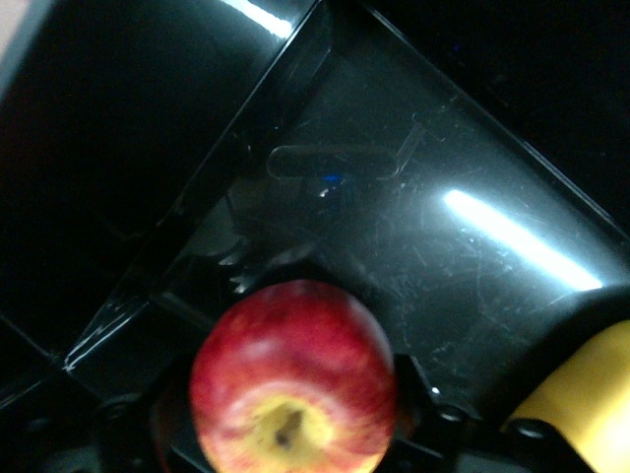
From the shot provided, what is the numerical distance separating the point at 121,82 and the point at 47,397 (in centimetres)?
15.9

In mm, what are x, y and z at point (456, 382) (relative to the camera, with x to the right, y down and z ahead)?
(64, 66, 176)

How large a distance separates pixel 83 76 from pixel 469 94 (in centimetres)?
16.1

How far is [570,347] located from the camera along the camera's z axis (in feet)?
0.55

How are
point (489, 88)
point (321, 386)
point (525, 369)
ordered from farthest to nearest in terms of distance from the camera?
1. point (525, 369)
2. point (489, 88)
3. point (321, 386)

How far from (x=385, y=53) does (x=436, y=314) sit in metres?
0.11

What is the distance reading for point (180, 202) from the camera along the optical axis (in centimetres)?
16.8

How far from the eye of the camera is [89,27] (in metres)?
0.16

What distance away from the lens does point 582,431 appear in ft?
0.47

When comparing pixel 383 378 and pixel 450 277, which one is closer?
pixel 383 378

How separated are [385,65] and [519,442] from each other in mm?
136

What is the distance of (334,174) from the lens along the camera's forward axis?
16.1cm

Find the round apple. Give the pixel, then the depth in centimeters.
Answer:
(292, 379), 11.2 centimeters

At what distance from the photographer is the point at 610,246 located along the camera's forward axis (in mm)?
159

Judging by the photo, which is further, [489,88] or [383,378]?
[489,88]

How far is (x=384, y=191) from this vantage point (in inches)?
6.36

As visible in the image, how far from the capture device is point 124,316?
179 millimetres

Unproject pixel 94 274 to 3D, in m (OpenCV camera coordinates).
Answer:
(-0.104, 0.016, 0.177)
